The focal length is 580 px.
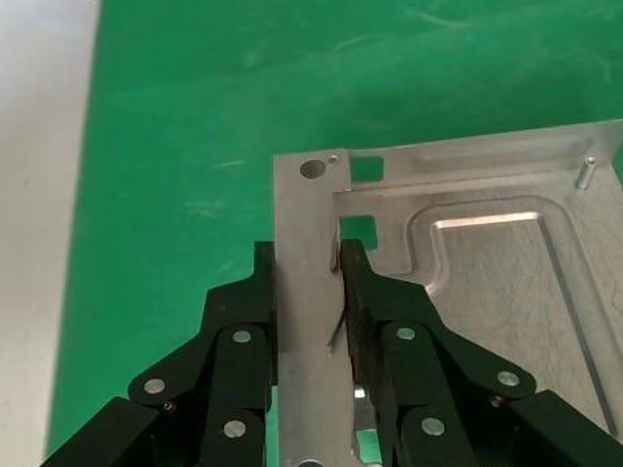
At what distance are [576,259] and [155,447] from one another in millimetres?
138

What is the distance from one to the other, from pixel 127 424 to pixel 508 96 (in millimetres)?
180

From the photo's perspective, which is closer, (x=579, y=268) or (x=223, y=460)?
(x=223, y=460)

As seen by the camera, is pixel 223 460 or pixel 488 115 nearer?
pixel 223 460

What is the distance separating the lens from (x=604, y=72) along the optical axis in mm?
213

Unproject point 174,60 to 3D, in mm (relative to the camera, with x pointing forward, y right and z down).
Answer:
(269, -64, -81)

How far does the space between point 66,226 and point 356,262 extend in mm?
308

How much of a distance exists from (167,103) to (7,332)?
8.86 inches

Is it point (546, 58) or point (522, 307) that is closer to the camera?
point (522, 307)

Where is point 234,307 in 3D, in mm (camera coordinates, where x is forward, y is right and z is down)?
(131, -18, 17)

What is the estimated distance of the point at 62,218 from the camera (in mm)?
400

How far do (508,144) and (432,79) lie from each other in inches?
2.12

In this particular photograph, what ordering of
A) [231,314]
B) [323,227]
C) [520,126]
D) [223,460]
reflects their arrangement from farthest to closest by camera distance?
[520,126] > [323,227] > [231,314] > [223,460]

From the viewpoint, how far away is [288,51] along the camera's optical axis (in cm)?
25.3

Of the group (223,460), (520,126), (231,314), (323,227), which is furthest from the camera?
(520,126)

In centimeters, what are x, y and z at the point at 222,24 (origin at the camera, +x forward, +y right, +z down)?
(26.9, -4.2, -9.7)

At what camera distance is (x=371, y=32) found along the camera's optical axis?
24.5 cm

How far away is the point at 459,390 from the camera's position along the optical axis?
11.2 cm

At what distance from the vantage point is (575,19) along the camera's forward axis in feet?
0.730

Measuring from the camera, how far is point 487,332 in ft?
0.569

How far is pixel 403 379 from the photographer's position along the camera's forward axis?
0.348 feet

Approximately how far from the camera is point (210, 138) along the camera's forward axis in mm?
248

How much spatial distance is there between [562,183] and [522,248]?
27mm
